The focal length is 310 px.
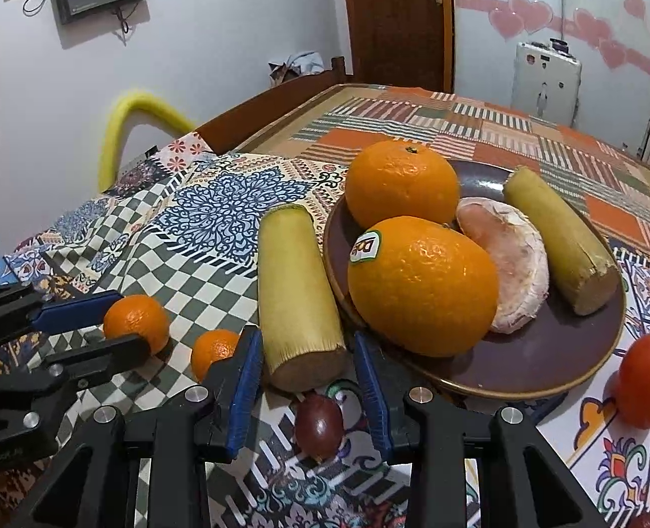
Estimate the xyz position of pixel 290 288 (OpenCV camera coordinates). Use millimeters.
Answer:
(-15, 11, 137)

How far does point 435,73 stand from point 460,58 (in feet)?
2.086

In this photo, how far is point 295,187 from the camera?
0.871 ft

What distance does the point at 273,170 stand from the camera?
294 mm

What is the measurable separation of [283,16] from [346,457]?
7.285ft

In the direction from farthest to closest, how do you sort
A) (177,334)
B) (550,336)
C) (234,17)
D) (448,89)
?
1. (448,89)
2. (234,17)
3. (177,334)
4. (550,336)

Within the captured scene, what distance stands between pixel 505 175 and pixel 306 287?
187 millimetres

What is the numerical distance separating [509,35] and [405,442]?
6.854 feet

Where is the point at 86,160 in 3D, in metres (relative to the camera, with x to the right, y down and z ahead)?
(-0.883, -0.390, 0.858)

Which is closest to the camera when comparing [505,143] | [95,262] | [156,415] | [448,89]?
[156,415]

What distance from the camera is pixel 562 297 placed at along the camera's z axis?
0.452 feet

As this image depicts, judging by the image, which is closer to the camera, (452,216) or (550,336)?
(550,336)

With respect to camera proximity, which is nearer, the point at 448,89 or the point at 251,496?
the point at 251,496

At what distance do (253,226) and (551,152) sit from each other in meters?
0.892

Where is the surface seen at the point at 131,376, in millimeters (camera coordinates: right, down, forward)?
(-107, 64, 141)

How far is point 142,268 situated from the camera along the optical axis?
0.189 meters

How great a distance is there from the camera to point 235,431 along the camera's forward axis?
68 mm

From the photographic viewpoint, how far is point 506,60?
132.8cm

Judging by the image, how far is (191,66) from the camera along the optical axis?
1.130 metres

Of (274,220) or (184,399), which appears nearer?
(184,399)

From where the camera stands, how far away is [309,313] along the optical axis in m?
0.127

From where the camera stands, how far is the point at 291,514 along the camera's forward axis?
3.60 inches

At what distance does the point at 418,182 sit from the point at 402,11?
262.3cm
